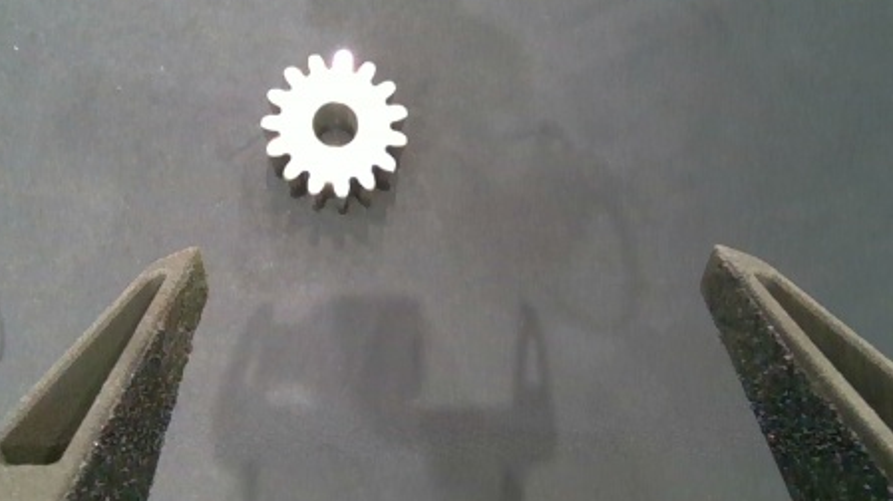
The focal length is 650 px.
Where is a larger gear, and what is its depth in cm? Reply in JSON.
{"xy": [317, 108], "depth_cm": 22.3}
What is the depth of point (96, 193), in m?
0.243
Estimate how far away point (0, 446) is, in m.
0.079
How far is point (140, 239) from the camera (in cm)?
24.4
